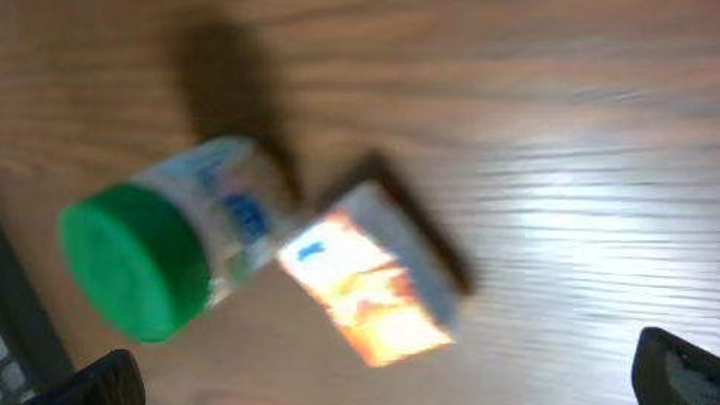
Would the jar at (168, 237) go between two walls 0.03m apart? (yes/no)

no

